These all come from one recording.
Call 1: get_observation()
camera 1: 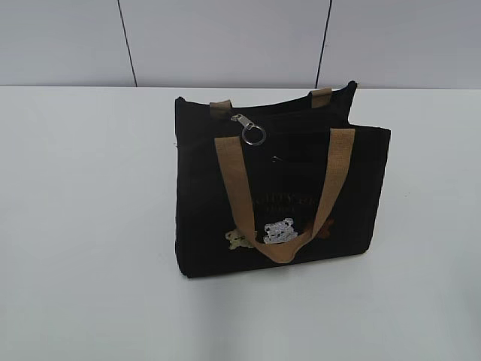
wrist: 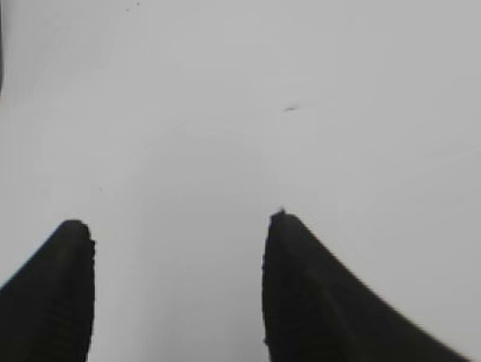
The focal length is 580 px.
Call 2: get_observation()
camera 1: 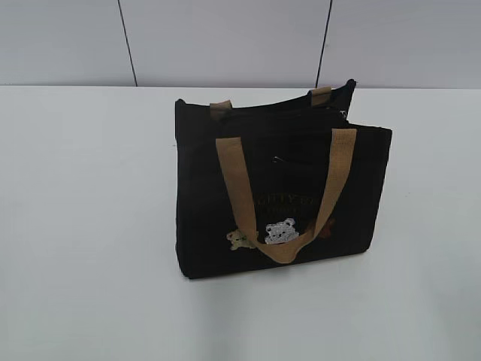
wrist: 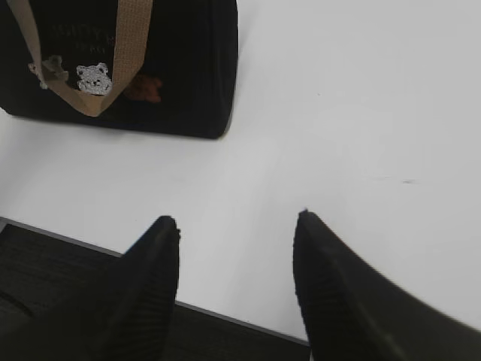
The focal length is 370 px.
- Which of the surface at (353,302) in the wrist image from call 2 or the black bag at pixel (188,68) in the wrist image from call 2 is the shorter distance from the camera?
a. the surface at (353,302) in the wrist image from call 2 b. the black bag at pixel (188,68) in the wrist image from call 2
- a
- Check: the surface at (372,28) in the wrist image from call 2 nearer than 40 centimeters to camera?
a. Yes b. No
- b
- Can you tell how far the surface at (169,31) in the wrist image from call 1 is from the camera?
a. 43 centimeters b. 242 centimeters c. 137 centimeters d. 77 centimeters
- a
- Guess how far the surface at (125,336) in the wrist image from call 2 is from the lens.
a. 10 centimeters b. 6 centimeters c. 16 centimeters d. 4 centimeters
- b
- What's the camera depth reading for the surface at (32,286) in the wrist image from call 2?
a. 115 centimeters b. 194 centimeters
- a
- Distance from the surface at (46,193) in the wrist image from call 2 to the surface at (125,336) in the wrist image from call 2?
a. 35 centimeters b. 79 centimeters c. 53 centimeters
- a
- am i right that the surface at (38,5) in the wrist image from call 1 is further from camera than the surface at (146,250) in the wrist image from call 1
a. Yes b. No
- a
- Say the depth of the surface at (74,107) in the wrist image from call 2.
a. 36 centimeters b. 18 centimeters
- a
